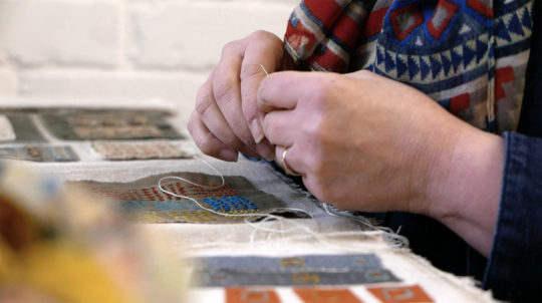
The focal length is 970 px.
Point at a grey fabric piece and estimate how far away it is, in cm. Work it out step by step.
Pixel: (290, 270)
Opposite edges: (194, 274), (390, 272)
Apparent size = sqrt((390 - 194)^2 + (274 - 272)^2) = 196 px
Actual size ≈ 11.0 cm
Distance from the camera = focal length * actual size / apparent size = 970 * 11.0 / 196 = 54.4 cm
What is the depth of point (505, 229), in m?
0.552
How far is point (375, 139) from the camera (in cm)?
58.7
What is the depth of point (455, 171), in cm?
57.6
